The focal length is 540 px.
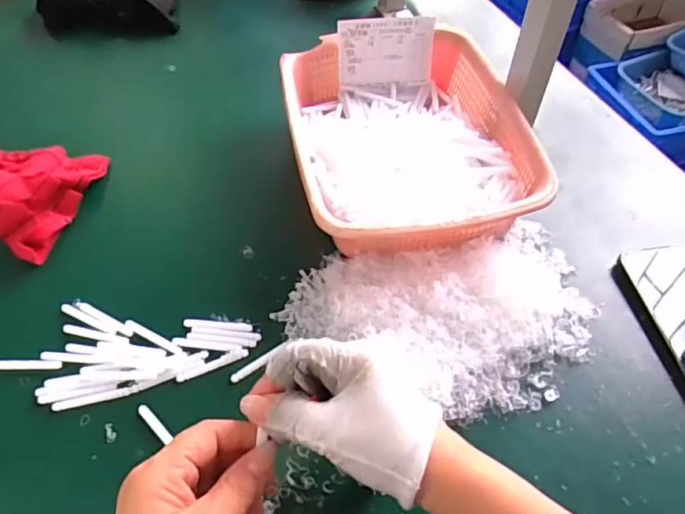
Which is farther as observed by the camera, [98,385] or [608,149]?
[608,149]

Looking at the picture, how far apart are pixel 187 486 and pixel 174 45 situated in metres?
0.658

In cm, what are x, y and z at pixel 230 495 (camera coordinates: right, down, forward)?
(-6.1, 13.0, 29.2)

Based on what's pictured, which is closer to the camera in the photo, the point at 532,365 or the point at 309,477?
the point at 309,477

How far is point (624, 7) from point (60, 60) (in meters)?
1.392

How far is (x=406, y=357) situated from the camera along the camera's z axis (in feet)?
1.325

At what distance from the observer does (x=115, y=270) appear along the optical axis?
0.510 meters

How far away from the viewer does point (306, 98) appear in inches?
24.67

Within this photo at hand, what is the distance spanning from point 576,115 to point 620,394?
0.334m

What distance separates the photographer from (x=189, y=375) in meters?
0.432

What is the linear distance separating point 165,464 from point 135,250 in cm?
29.5

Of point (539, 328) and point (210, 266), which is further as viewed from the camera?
point (210, 266)

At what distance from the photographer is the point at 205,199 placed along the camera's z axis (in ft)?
1.912

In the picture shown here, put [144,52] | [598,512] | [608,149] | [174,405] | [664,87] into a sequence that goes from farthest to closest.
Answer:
[664,87]
[144,52]
[608,149]
[174,405]
[598,512]

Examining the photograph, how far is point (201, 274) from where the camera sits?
1.653 ft

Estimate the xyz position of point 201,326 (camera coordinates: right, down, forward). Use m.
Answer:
(-0.121, 0.059, 0.460)

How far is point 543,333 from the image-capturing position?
44.0cm

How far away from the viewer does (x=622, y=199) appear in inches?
21.22

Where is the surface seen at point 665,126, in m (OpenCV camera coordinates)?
(0.739, -0.299, 1.242)

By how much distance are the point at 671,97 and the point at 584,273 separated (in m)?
1.093

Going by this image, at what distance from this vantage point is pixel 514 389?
1.376 ft

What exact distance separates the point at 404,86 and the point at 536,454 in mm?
425

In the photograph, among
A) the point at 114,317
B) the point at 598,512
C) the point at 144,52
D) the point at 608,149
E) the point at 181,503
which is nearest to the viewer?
the point at 181,503
